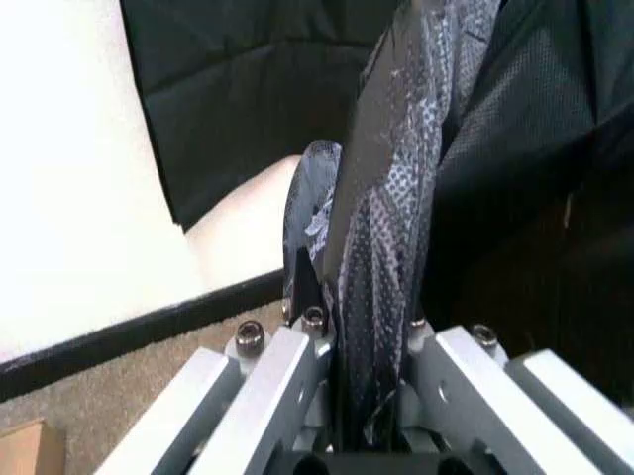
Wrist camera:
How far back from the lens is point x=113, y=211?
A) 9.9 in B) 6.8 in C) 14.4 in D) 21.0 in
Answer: C) 14.4 in
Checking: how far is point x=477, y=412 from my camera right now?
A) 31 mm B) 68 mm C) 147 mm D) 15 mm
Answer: B) 68 mm
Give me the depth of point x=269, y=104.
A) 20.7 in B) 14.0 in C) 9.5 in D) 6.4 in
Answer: B) 14.0 in
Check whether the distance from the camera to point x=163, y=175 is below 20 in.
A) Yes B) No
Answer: A) Yes
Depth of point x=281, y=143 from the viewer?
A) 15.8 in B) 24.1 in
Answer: A) 15.8 in
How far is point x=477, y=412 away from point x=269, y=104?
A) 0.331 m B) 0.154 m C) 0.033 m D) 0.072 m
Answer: A) 0.331 m
